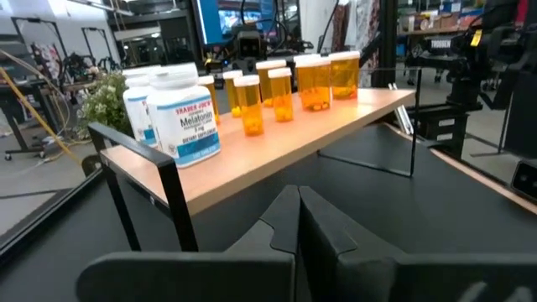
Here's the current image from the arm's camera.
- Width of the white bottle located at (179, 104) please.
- I'd estimate 5.1 cm.
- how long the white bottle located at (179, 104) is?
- I'd put the white bottle located at (179, 104) at 8.3 cm.
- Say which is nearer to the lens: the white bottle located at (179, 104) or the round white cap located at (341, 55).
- The nearer one is the white bottle.
